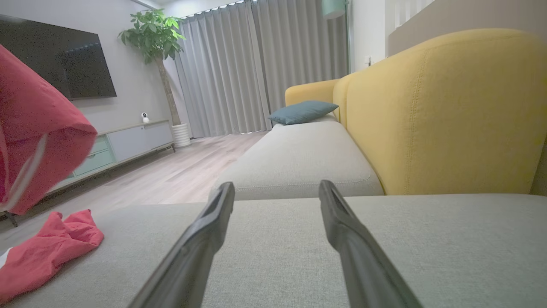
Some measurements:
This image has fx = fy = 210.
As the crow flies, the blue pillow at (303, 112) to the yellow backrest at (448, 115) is 132.1 centimetres.
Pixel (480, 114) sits 42.1 centimetres from the camera.
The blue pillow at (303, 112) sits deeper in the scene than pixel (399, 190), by 114.5 centimetres.
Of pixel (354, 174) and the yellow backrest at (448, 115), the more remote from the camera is pixel (354, 174).
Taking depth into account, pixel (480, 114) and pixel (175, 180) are 199.6 centimetres apart.
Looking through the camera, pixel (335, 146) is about 87.5 centimetres away.
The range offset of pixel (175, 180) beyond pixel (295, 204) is 146.8 centimetres.
